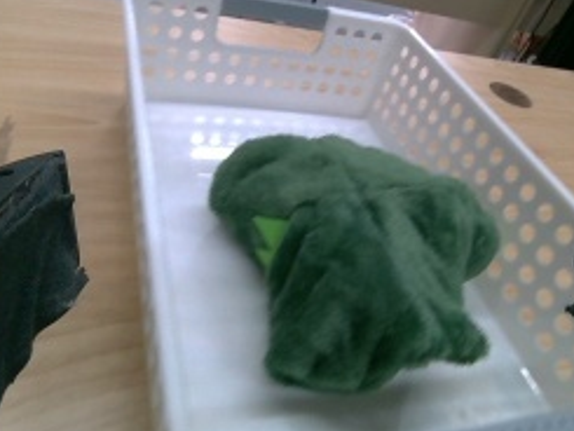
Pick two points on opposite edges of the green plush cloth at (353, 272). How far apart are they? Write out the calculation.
Real span ≈ 11.8 cm
Opposite edges: (353, 144), (353, 390)
Span in pixels = 390 − 144 = 246 px
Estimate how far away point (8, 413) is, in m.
0.185
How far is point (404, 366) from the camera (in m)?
0.202
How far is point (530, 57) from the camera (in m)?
1.945
